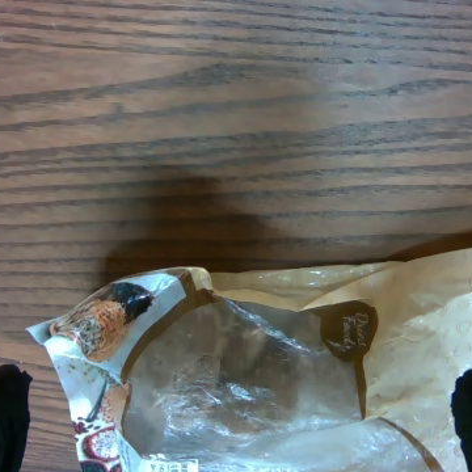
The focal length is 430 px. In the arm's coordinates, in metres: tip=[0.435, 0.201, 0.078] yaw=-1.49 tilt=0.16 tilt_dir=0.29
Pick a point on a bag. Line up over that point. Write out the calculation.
Bag: at (231, 367)
Going straight down, the gripper lands at: (258, 288)
Error right in the image ≈ -0.009 m
Error up in the image ≈ -0.023 m
Image right, in the arm's axes = (cos(yaw), sin(yaw)) = (cos(-1.49), sin(-1.49)) = (0.081, -0.997)
Image up, in the arm's axes = (-sin(yaw), cos(yaw)) = (0.997, 0.081)
Move = error right · image right + error up · image up = -0.009 · (0.081, -0.997) + (-0.023) · (0.997, 0.081) = (-0.024, 0.007) m
New position = tip + move = (0.435, 0.201) + (-0.024, 0.007) = (0.411, 0.208) m
Distance to move = √((-0.024)² + 0.007²) = 0.025 m
Already lined up (within 0.02 m)? 0.025 ≥ 0.02, so no
